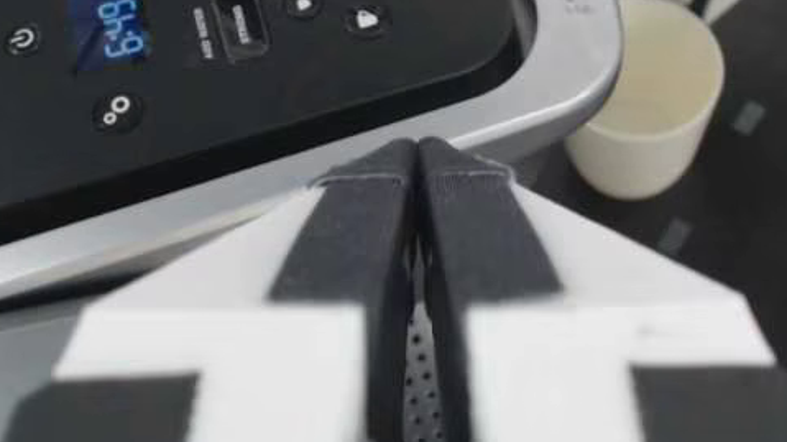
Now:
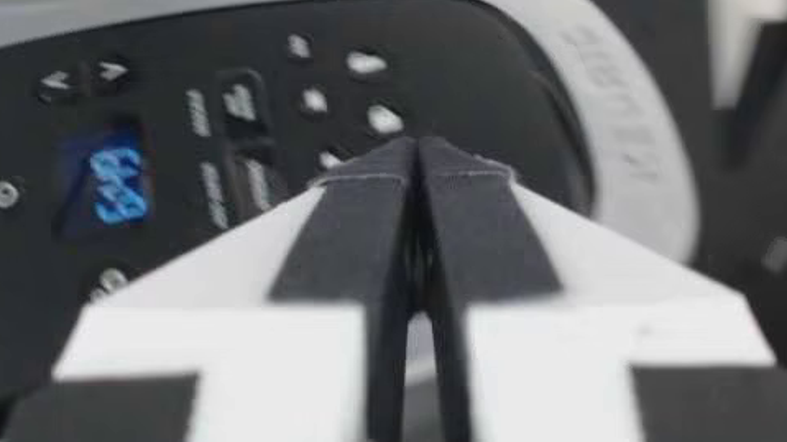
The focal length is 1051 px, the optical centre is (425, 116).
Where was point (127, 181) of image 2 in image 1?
[127, 24]
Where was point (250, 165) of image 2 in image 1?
[234, 9]
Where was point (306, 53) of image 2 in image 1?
out of view
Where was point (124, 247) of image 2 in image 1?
[128, 78]
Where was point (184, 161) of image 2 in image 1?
[177, 7]
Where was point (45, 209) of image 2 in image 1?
[59, 49]
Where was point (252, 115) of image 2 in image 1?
out of view
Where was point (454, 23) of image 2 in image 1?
out of view
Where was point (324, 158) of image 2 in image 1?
[299, 3]
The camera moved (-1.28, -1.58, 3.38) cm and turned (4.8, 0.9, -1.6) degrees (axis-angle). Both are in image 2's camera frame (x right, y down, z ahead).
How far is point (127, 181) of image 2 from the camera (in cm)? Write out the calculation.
In image 1: (127, 24)
Lens distortion: small
With the camera's turn undone = (127, 24) rotated by (-4.8, -0.9, 1.6) degrees = (112, 104)
Disparity in y = 104 - 181 = -77 px
Pixels from centre = 104 - 116 = -12 px
Depth = (focal length × move down - pixels from centre × move ahead) / disparity = (1051 × (-1.58) - (-12) × 3.38) / (-77) = (-1660.58 - (-40.56)) / (-77) = -1620.02 / (-77) = 21.0 cm
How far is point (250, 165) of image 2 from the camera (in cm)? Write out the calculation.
In image 1: (234, 9)
Lens distortion: small
With the camera's turn undone = (234, 9) rotated by (-4.8, -0.9, 1.6) degrees = (220, 92)
Disparity in y = 92 - 165 = -73 px
Pixels from centre = 92 - 116 = -24 px
Depth = (focal length × move down - pixels from centre × move ahead) / disparity = (1051 × (-1.58) - (-24) × 3.38) / (-73) = (-1660.58 - (-81.12)) / (-73) = -1579.46 / (-73) = 21.6 cm
